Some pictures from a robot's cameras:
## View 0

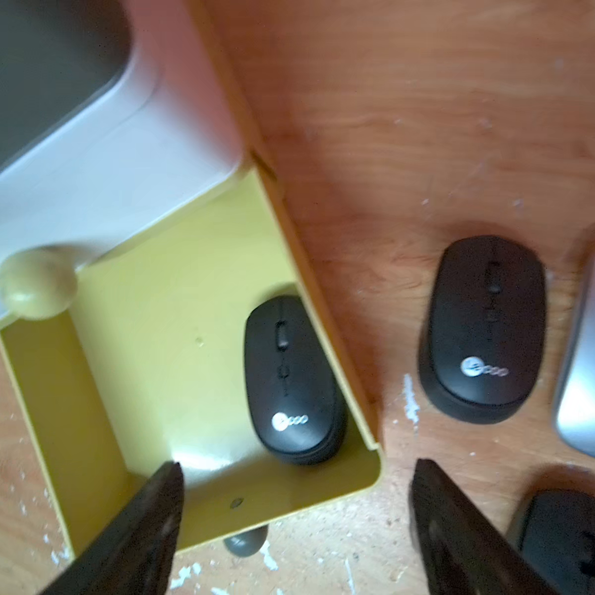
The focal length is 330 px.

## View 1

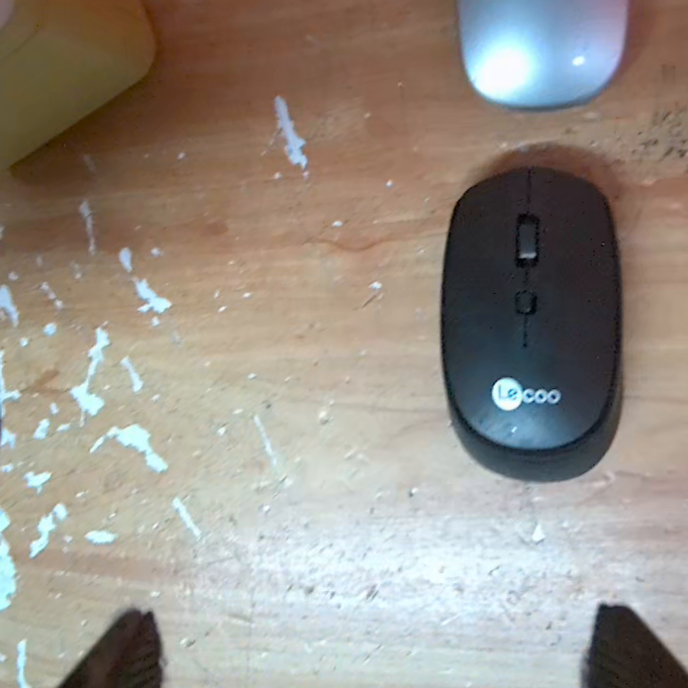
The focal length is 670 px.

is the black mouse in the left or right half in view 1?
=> Right
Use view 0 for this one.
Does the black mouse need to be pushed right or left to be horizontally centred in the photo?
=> Left
